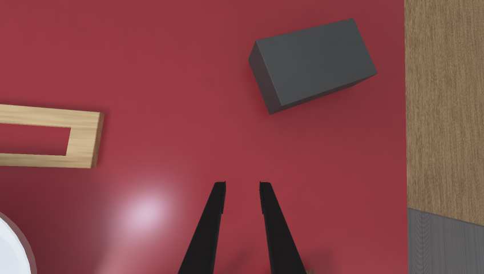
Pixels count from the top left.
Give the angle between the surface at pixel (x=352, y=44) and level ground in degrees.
0 degrees.

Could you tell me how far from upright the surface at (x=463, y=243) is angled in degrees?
0 degrees.

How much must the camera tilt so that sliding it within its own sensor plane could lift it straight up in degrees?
77 degrees.

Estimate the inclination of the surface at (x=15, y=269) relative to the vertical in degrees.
90 degrees.

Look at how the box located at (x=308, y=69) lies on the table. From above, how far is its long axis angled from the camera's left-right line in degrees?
21 degrees.

